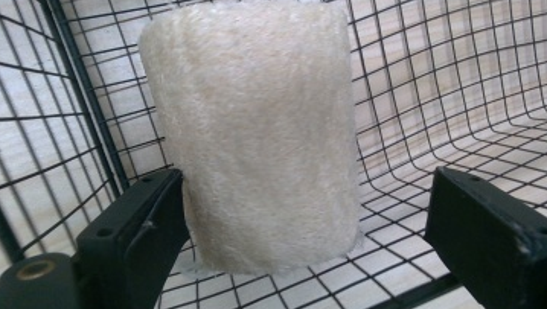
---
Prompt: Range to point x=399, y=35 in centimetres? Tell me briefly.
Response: From the lens, point x=399, y=35 is about 17 centimeters away.

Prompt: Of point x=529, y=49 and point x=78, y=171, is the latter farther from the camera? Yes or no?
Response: no

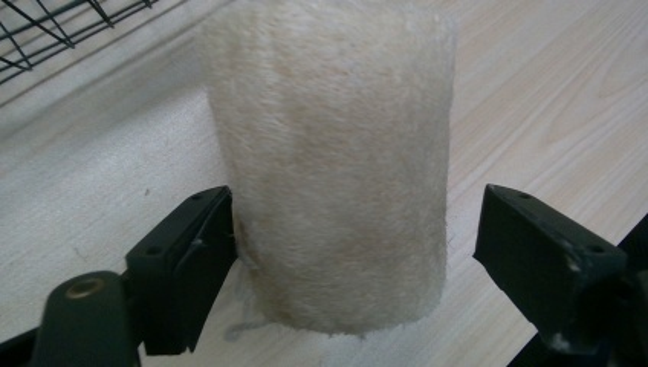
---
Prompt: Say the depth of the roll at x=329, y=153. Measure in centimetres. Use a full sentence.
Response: From the lens, the roll at x=329, y=153 is about 6 centimeters away.

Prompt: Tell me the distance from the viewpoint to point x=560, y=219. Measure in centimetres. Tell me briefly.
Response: Looking through the camera, point x=560, y=219 is about 7 centimeters away.

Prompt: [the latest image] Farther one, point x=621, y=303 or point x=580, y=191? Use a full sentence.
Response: Comparing point x=621, y=303 with point x=580, y=191, the object at greater depth is point x=580, y=191.

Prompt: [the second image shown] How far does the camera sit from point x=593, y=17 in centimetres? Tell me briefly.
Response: Looking through the camera, point x=593, y=17 is about 16 centimeters away.

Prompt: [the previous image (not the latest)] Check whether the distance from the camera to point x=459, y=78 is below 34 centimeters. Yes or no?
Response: yes

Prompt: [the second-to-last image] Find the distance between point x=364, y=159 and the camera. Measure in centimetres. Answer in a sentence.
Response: The distance between the camera and point x=364, y=159 comes out to 17 centimeters.

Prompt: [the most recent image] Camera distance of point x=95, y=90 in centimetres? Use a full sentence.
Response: From the look of it, point x=95, y=90 is 11 centimeters from the camera.

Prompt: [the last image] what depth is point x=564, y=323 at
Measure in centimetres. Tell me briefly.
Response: The camera depth at point x=564, y=323 is 7 centimeters.

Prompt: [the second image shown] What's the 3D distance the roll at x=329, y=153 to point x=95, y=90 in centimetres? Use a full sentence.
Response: In the real scene, the roll at x=329, y=153 and point x=95, y=90 are separated by 9 centimeters, point to point.

